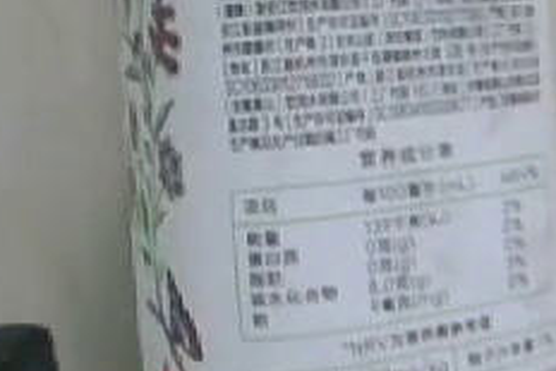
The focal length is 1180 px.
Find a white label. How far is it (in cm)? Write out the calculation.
Pixel: (360, 183)
Endpoints: (133, 179), (554, 149)
Size in pixels = sqrt((554 - 133)^2 + (179 - 149)^2) = 422 px
Physical size: about 6.0 cm
Distance from the camera = focal length * physical size / size in pixels = 1180 * 6.0 / 422 = 16.8 cm
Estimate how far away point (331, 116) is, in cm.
15.2
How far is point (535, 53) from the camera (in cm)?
17.0
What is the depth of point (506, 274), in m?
0.164
